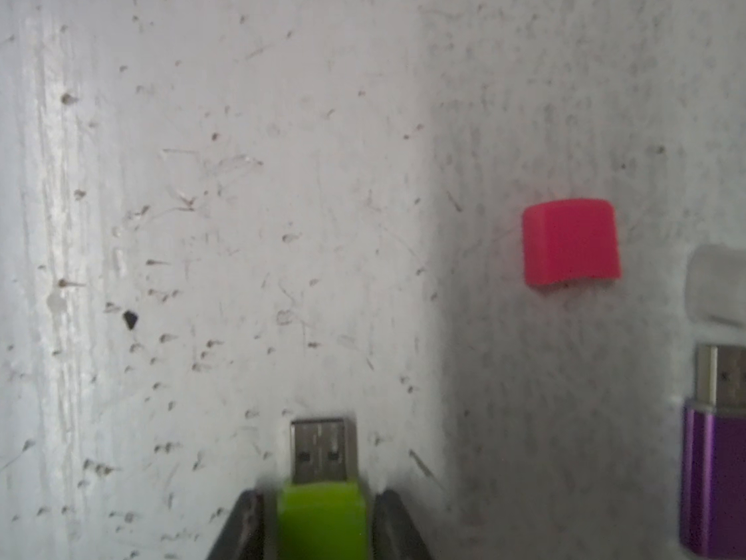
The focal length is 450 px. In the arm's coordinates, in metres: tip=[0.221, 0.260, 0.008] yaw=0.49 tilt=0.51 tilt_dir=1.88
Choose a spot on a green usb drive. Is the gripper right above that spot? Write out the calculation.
Green usb drive: pixel (324, 555)
Where the gripper would land: (322, 516)
Offset right in the picture ≈ 0.001 m
Offset up in the picture ≈ -0.005 m
Picture right, in the arm's axes = (cos(yaw), sin(yaw)) = (cos(0.49), sin(0.49)) = (0.882, 0.471)
Picture up, in the arm's axes = (-sin(yaw), cos(yaw)) = (-0.471, 0.882)
Move = offset right * picture right + offset up * picture up = 0.001 * (0.882, 0.471) + (-0.005) * (-0.471, 0.882) = (0.003, -0.004) m
New position = tip + move = (0.221, 0.260) + (0.003, -0.004) = (0.224, 0.256) m
Length of the move = sqrt(0.003^2 + (-0.004)^2) = 0.005 m
Lined up (within 0.02 m)? 0.005 < 0.02, so yes
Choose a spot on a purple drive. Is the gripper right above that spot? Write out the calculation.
Purple drive: pixel (724, 480)
Where the gripper would land: (322, 516)
Offset right in the picture ≈ 0.091 m
Offset up in the picture ≈ 0.006 m
Picture right, in the arm's axes = (cos(yaw), sin(yaw)) = (cos(0.49), sin(0.49)) = (0.882, 0.471)
Picture up, in the arm's axes = (-sin(yaw), cos(yaw)) = (-0.471, 0.882)
Move = offset right * picture right + offset up * picture up = 0.091 * (0.882, 0.471) + 0.006 * (-0.471, 0.882) = (0.077, 0.048) m
New position = tip + move = (0.221, 0.260) + (0.077, 0.048) = (0.298, 0.308) m
Length of the move = sqrt(0.077^2 + 0.048^2) = 0.091 m
Lined up (within 0.02 m)? 0.091 >= 0.02, so no
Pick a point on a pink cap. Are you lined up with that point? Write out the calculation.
Pink cap: pixel (572, 243)
Where the gripper would land: (322, 516)
Offset right in the picture ≈ 0.054 m
Offset up in the picture ≈ 0.055 m
Picture right, in the arm's axes = (cos(yaw), sin(yaw)) = (cos(0.49), sin(0.49)) = (0.882, 0.471)
Picture up, in the arm's axes = (-sin(yaw), cos(yaw)) = (-0.471, 0.882)
Move = offset right * picture right + offset up * picture up = 0.054 * (0.882, 0.471) + 0.055 * (-0.471, 0.882) = (0.022, 0.074) m
New position = tip + move = (0.221, 0.260) + (0.022, 0.074) = (0.243, 0.334) m
Length of the move = sqrt(0.022^2 + 0.074^2) = 0.077 m
Lined up (within 0.02 m)? 0.077 >= 0.02, so no
